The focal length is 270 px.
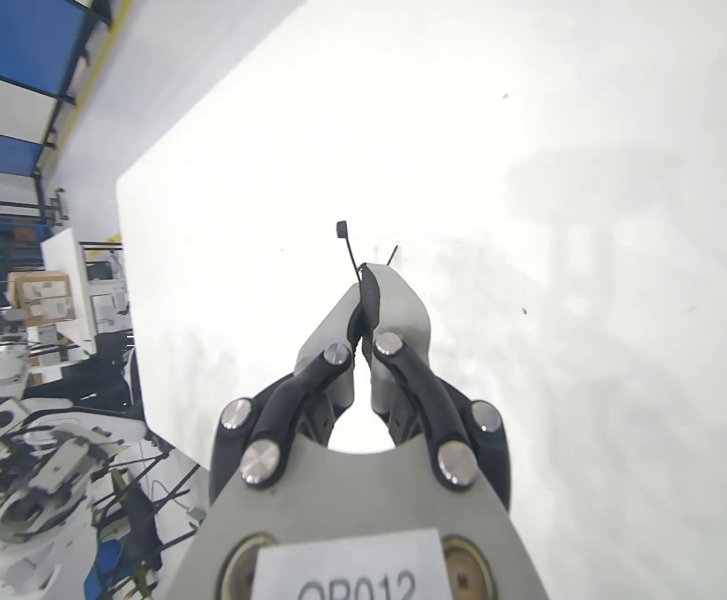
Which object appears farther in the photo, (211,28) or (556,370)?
(211,28)

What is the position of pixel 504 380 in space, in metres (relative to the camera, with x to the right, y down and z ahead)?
(0.095, 0.066, 0.181)

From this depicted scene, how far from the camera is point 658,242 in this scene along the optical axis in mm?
135

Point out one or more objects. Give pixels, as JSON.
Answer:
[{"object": "zip tie", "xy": [342, 229]}]

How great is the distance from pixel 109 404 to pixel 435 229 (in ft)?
7.400

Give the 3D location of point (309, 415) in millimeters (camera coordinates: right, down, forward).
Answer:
(-17, 38, 74)

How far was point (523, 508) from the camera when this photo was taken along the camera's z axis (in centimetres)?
18.0

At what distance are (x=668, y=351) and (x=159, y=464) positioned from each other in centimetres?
409.0

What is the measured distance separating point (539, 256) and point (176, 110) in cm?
229.9

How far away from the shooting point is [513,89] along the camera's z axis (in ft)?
0.525

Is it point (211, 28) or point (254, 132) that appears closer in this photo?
point (254, 132)

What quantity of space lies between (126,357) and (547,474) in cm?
244.7

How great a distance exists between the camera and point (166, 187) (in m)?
0.428

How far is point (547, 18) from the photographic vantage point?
147 millimetres

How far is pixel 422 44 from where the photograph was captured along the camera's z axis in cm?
18.4

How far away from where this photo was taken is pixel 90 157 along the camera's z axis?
2.436 m

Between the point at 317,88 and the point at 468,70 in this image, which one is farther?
the point at 317,88

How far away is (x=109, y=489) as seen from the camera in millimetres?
3325
